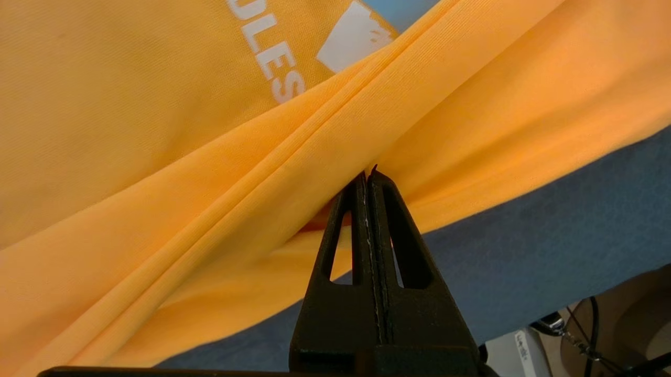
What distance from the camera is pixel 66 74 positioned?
4.41 inches

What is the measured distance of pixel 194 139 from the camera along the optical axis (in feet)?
0.41

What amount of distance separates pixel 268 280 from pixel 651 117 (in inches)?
6.80

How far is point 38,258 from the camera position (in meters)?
0.12

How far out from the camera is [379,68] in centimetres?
10.8

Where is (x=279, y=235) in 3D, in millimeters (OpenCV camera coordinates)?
(-20, 16, 128)

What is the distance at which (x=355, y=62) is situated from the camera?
0.410ft

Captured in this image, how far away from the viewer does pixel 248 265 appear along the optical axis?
0.438 feet

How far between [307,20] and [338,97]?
32 millimetres

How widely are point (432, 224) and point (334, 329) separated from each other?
0.245ft

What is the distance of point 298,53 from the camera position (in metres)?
0.12

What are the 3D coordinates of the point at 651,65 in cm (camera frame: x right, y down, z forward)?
(13.3, -5.4, 14.0)

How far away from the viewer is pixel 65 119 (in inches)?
4.56

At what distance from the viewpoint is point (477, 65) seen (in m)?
0.12

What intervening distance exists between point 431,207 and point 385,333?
7.1 centimetres

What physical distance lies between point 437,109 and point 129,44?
0.11 meters

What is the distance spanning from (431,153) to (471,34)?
0.04m

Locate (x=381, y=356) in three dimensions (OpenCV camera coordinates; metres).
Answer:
(0.009, 0.030, 0.063)
